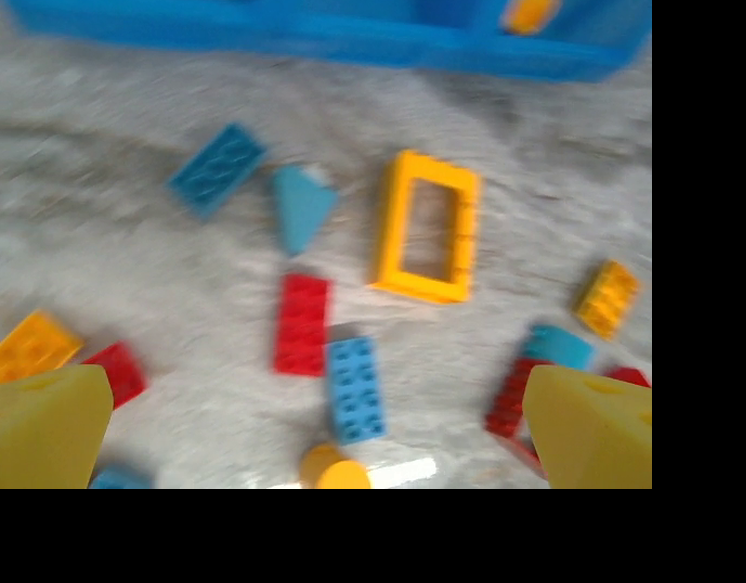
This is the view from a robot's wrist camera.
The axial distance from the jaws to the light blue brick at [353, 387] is 13.4 centimeters.
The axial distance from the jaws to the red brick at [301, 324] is 15.1 centimeters.
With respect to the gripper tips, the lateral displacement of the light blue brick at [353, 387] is 2.5 centimeters right.
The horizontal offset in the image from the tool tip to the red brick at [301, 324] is 0.9 centimeters left.
